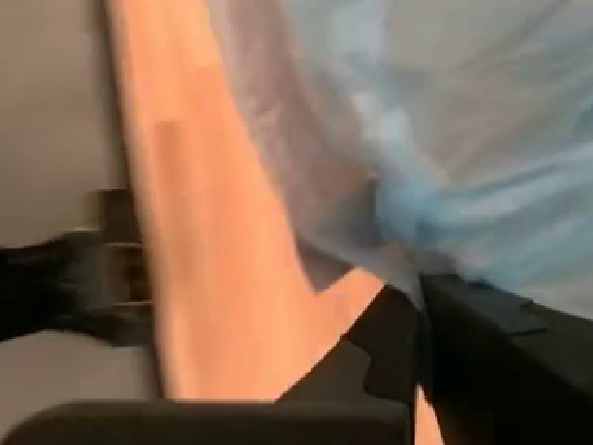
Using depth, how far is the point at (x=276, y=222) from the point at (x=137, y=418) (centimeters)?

Roughly 36 cm.

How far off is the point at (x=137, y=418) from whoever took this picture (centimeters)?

Depth: 4 cm.

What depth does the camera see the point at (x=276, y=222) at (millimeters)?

Depth: 397 mm.

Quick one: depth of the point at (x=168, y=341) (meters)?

0.41 m from the camera.

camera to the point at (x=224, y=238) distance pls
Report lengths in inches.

The camera is 16 in from the point at (x=224, y=238).

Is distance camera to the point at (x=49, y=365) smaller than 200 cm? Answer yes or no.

Yes.

